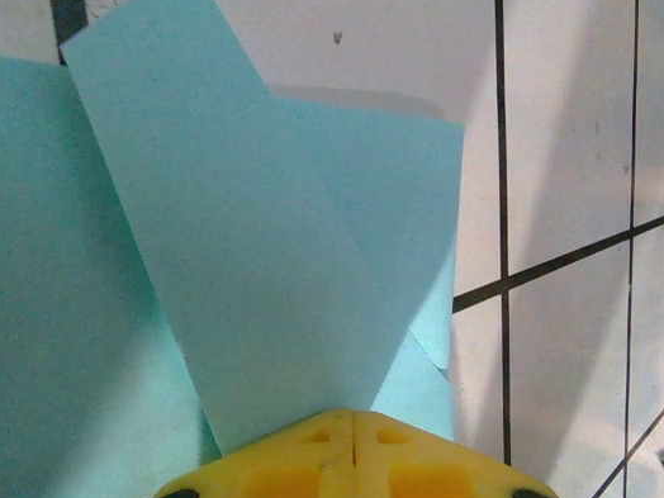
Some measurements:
nearer of the point at 663,174 and the paper at 255,238 - The paper at 255,238
closest to lens, the point at 162,415 or the point at 360,10 - The point at 162,415
camera-to-point at 521,478 distance - 0.067 m
farther object (the point at 598,412 | the point at 145,249) - The point at 598,412
camera-to-point at 470,460 distance - 0.071 m
